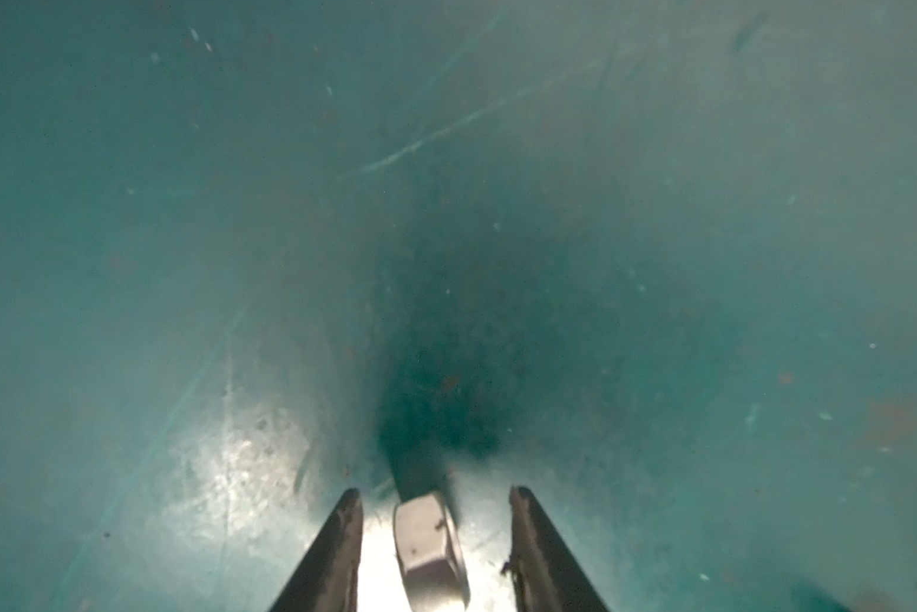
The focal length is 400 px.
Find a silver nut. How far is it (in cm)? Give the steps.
Position in the image: (429, 553)
Endpoints: (398, 564), (460, 548)
Size in the image = sqrt((460 - 398)**2 + (564 - 548)**2) = 64 px
Real size ~ 1.4 cm
Distance = focal length * real size / size in the image = 400 * 1.4 / 64 = 8.8 cm
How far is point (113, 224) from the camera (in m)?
0.101
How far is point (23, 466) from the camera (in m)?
0.102
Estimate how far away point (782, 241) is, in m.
0.111
